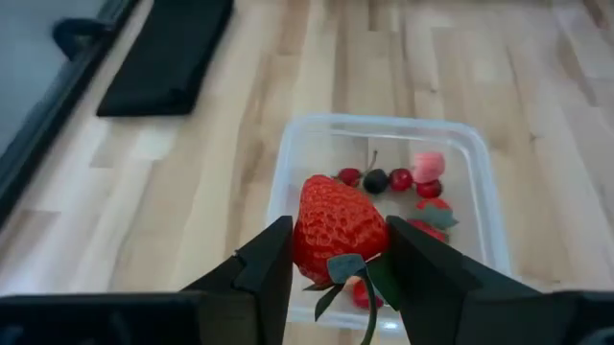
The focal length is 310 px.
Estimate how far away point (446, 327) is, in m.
0.06
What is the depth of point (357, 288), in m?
0.26
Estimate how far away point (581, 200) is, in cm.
29.5
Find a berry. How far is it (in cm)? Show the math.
Pixel: (429, 190)
Edges: (416, 189), (441, 189)
Span in the image = 441 - 416 = 25 px
Real span ≈ 2.2 cm
Depth = focal length × real span / span in the image = 310 × 2.2 / 25 = 27.3 cm
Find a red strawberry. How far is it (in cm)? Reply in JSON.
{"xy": [340, 228], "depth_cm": 9.6}
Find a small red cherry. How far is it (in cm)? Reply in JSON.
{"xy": [357, 300], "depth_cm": 25.3}
